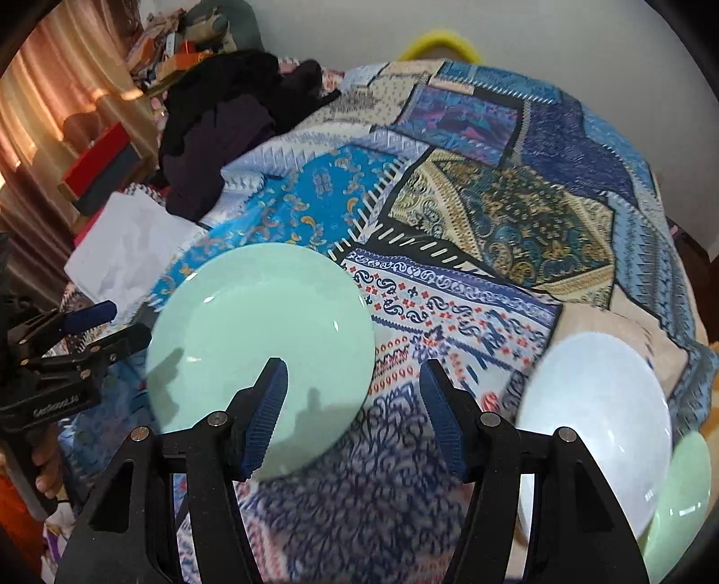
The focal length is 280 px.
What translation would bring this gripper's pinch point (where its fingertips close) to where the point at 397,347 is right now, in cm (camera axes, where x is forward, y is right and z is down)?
(4.5, 2.8, -0.6)

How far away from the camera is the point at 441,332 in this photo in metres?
0.171

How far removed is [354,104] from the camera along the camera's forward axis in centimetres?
41.7

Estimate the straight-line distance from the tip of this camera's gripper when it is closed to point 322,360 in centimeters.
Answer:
5.2

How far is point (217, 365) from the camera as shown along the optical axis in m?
0.188

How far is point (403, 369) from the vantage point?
0.165 meters

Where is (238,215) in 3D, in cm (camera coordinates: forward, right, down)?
(24.5, -10.9, -8.1)

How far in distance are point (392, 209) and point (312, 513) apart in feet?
0.762

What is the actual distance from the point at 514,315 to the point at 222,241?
249 millimetres

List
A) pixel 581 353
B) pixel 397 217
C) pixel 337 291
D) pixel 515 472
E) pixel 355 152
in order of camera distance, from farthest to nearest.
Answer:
pixel 355 152 → pixel 397 217 → pixel 337 291 → pixel 581 353 → pixel 515 472

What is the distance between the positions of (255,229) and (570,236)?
0.970ft

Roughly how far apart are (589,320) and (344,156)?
0.874 ft

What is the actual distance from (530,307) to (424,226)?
4.33 inches

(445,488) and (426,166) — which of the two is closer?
(445,488)

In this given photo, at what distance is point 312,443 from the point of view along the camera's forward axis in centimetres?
14.6

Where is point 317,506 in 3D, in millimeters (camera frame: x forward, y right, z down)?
(126, -20, 119)

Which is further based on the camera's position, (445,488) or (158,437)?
(445,488)

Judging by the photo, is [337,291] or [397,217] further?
[397,217]

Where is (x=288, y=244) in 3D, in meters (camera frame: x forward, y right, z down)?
(0.223, -0.053, -0.045)

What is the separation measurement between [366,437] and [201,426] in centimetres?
10.5

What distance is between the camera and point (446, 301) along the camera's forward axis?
18.0cm

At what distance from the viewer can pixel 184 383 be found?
0.589 feet

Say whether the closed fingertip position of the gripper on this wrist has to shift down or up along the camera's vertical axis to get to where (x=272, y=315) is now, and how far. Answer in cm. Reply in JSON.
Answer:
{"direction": "up", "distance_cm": 2.4}

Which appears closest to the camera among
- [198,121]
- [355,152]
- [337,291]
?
[337,291]

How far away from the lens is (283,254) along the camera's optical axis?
0.726ft

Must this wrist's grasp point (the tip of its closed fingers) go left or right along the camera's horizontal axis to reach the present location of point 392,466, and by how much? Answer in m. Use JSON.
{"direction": "right", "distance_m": 0.022}

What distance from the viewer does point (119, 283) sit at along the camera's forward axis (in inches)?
16.67
